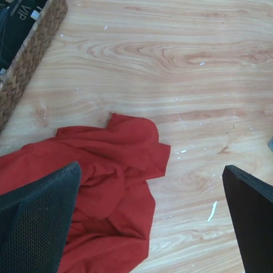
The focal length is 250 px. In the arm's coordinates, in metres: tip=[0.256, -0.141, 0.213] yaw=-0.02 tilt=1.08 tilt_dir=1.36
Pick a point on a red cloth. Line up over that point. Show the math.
Red cloth: pixel (149, 170)
Where the gripper would land: (108, 174)
Gap right in the image: about 0.062 m
Gap up in the image: about 0.007 m
Image right, in the arm's axes = (cos(yaw), sin(yaw)) = (cos(-0.02), sin(-0.02)) = (1.000, -0.020)
Image up, in the arm's axes = (-sin(yaw), cos(yaw)) = (0.020, 1.000)
Move = gap right * image right + gap up * image up = 0.062 * (1.000, -0.020) + 0.007 * (0.020, 1.000) = (0.062, 0.006) m
New position = tip + move = (0.256, -0.141) + (0.062, 0.006) = (0.318, -0.135) m
Length of the move = sqrt(0.062^2 + 0.006^2) = 0.062 m
Lined up already (within 0.02 m)? 0.062 >= 0.02, so no
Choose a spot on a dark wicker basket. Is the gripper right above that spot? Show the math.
Dark wicker basket: pixel (15, 85)
Where the gripper would land: (108, 174)
Gap right in the image: about -0.110 m
Gap up in the image: about 0.095 m
Image right, in the arm's axes = (cos(yaw), sin(yaw)) = (cos(-0.02), sin(-0.02)) = (1.000, -0.020)
Image up, in the arm's axes = (-sin(yaw), cos(yaw)) = (0.020, 1.000)
Move = gap right * image right + gap up * image up = -0.110 * (1.000, -0.020) + 0.095 * (0.020, 1.000) = (-0.108, 0.097) m
New position = tip + move = (0.256, -0.141) + (-0.108, 0.097) = (0.148, -0.044) m
Length of the move = sqrt((-0.108)^2 + 0.097^2) = 0.145 m
Lined up (within 0.02 m)? 0.145 >= 0.02, so no
